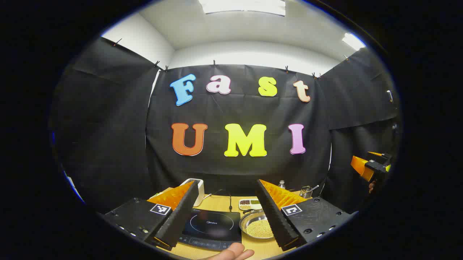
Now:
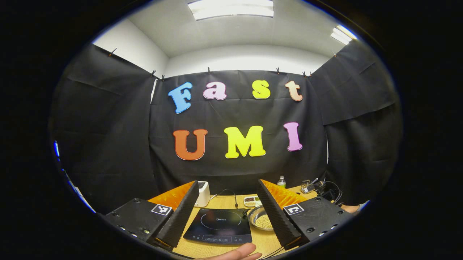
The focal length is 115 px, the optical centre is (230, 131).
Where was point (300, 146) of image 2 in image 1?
[303, 150]
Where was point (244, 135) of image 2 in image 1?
[246, 134]
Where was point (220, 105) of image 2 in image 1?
[223, 100]
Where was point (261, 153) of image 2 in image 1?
[262, 153]
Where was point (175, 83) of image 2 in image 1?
[179, 74]
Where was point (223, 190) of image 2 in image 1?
[219, 190]
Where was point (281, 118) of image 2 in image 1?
[286, 119]
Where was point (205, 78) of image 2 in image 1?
[209, 71]
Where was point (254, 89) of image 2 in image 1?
[260, 86]
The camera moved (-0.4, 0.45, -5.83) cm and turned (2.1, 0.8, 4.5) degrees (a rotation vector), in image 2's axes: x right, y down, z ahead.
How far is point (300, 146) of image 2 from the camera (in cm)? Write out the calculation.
In image 1: (303, 150)
Lens distortion: too large to triangulate
Depth ≈ 90.3 cm
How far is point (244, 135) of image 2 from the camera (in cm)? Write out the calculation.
In image 1: (246, 134)
Lens distortion: small
Without the rotation = (246, 134) rotated by (-2.1, -0.8, -4.5) degrees = (245, 137)
Shift in y = 137 - 135 = 2 px, too small to triangulate
Depth ≈ 98.2 cm
